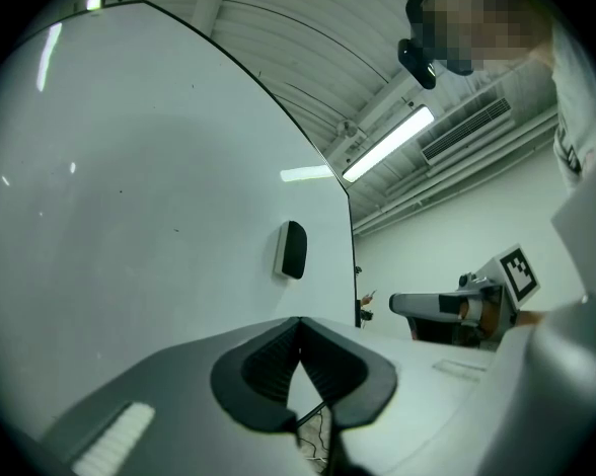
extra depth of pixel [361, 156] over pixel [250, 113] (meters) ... 1.11
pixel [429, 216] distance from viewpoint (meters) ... 1.79
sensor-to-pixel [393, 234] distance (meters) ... 2.22
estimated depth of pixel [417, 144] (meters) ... 1.36
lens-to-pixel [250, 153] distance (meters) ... 0.28
